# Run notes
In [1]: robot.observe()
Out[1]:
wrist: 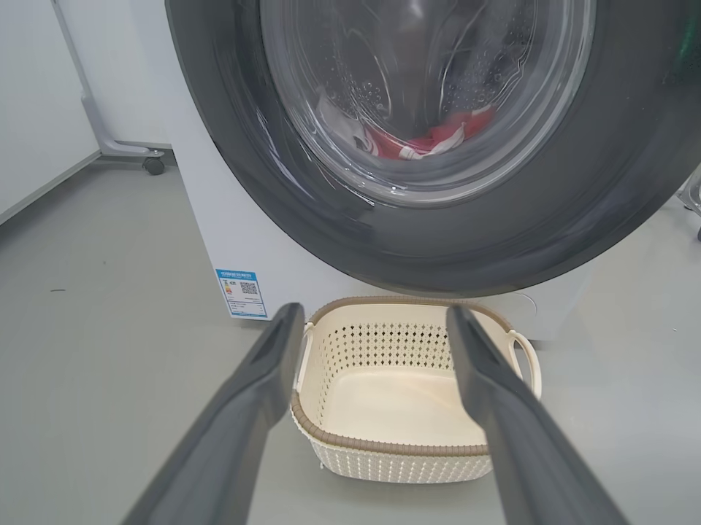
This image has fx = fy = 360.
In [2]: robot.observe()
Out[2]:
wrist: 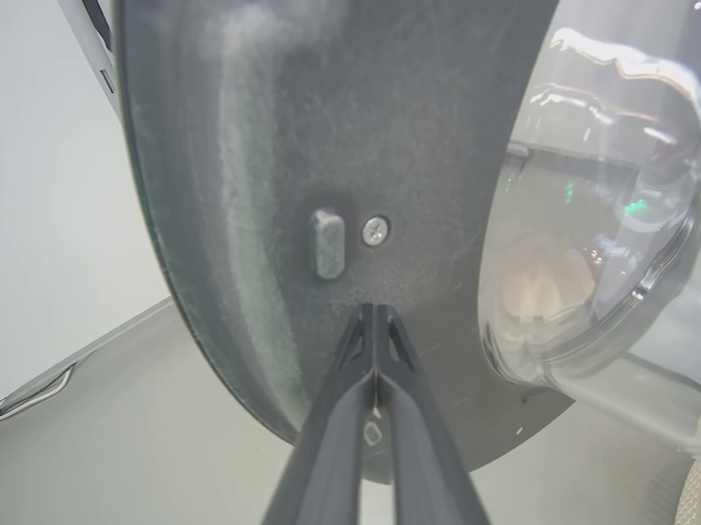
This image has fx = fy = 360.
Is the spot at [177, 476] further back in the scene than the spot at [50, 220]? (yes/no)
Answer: no
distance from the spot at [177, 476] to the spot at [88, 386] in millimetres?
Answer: 281
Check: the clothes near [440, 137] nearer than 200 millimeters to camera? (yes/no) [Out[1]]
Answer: no
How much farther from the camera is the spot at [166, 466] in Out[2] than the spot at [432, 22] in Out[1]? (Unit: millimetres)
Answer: 165
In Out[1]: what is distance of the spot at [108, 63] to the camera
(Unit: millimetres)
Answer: 926
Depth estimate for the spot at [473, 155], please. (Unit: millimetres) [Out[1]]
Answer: 388
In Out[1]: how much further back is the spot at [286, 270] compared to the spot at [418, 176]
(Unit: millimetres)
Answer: 119
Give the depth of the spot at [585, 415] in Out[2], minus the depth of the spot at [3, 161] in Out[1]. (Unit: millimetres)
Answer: -343
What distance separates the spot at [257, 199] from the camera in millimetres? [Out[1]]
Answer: 405
